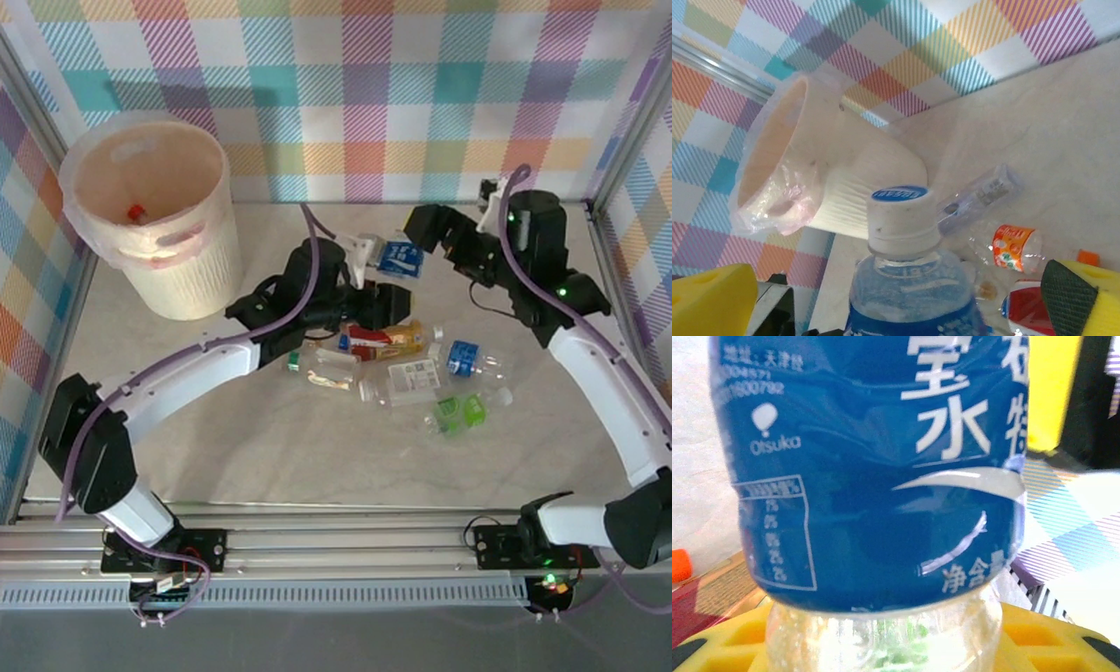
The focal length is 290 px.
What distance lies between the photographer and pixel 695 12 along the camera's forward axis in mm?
576

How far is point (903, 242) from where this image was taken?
0.364ft

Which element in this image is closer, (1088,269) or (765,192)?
(1088,269)

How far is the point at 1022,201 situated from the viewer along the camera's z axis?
43.4 centimetres

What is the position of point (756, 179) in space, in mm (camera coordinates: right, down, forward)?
(-287, 25, 589)

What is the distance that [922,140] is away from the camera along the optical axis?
26.87 inches

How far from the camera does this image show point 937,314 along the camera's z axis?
103 mm

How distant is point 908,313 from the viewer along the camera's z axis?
103mm

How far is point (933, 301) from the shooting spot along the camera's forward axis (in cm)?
10.5

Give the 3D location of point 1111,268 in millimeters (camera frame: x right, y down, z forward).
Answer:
(244, 113, 324)

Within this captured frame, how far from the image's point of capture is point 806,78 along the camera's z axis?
481mm

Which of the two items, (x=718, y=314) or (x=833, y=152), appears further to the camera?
(x=833, y=152)

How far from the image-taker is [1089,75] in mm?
432

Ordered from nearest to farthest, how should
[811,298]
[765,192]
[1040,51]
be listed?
[765,192] < [1040,51] < [811,298]

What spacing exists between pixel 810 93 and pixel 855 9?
0.177 m

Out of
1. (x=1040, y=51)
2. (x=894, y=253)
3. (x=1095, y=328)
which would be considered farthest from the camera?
(x=1040, y=51)

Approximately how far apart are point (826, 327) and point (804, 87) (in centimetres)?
54.4

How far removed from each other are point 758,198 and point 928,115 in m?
0.434

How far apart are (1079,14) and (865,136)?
0.374m

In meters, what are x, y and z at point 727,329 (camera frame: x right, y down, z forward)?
(-0.046, 0.045, 0.078)

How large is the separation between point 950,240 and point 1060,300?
43.1 centimetres

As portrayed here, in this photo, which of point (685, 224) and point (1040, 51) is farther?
point (685, 224)

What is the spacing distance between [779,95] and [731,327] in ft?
1.918
